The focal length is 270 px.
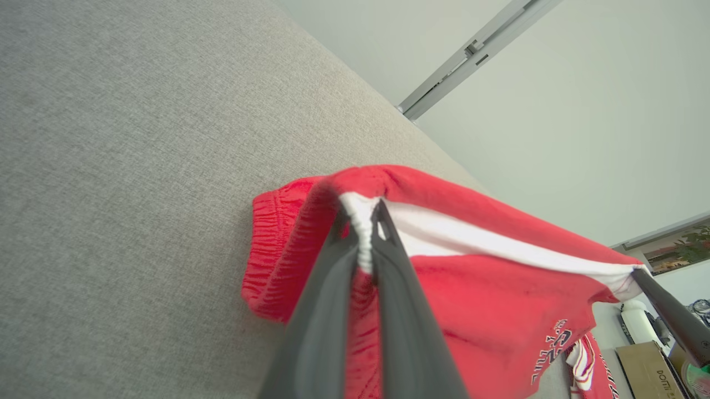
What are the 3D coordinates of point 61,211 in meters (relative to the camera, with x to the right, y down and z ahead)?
(-0.148, 0.011, 0.127)

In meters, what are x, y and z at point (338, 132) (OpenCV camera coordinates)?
(-0.019, -0.063, 0.293)

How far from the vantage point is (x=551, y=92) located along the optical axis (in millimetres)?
722

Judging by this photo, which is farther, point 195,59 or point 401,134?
point 401,134

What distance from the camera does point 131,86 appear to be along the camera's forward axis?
175 mm

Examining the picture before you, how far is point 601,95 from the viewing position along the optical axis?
2.310 ft

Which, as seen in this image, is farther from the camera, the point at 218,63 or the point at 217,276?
the point at 218,63

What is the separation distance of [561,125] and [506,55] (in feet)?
0.939

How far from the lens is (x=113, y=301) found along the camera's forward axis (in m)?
0.127

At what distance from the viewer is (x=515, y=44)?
661 millimetres

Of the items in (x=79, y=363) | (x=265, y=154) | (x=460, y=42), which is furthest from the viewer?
(x=460, y=42)

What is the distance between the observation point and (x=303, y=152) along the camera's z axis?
24.4cm

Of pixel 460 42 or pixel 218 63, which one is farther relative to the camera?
pixel 460 42

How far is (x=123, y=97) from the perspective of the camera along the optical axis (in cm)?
16.8

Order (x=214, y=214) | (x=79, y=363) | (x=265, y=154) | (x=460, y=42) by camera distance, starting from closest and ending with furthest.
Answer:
(x=79, y=363)
(x=214, y=214)
(x=265, y=154)
(x=460, y=42)

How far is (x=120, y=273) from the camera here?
0.133m

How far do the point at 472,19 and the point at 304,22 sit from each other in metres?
0.414

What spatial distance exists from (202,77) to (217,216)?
12.2cm

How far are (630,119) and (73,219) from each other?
1130 mm

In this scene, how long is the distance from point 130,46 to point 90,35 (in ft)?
0.077

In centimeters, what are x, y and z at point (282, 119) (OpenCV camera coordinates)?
(-6.7, -6.4, 24.7)

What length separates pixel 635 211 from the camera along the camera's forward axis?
0.930 meters

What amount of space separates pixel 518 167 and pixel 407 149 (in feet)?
2.299
